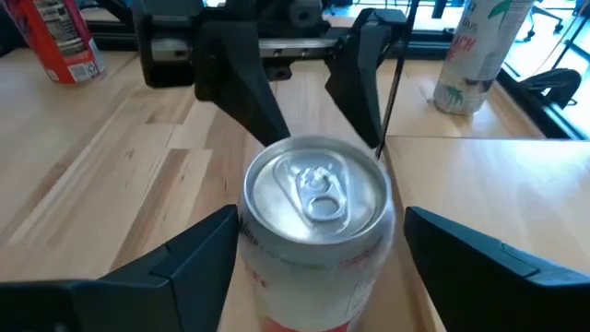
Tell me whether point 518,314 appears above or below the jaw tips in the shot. Below.
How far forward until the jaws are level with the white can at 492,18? 8.5in.
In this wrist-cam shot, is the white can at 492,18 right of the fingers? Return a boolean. True
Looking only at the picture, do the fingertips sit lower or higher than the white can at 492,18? Lower.
